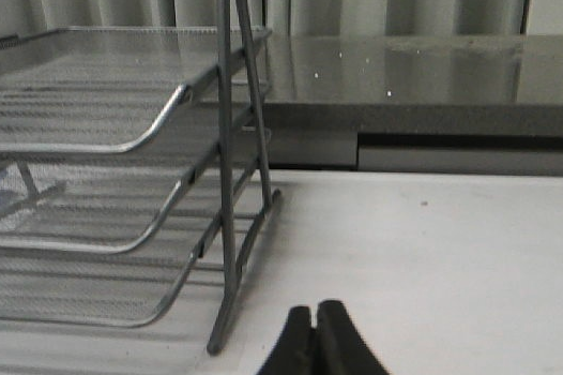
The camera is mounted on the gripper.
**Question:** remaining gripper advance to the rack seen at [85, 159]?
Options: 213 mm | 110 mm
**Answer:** 213 mm

